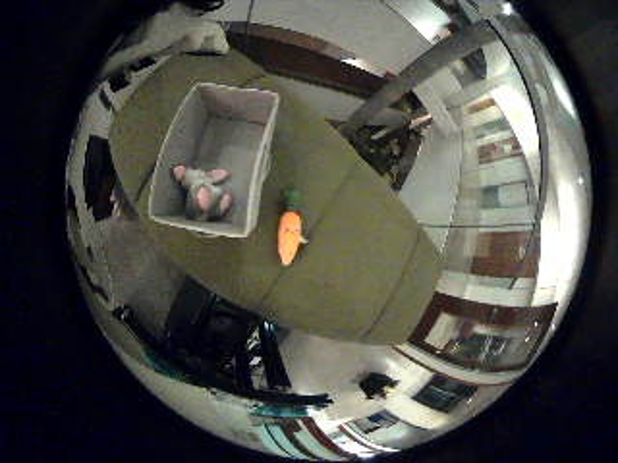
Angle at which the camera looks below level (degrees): 71
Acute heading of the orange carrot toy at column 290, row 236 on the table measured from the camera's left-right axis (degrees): 90
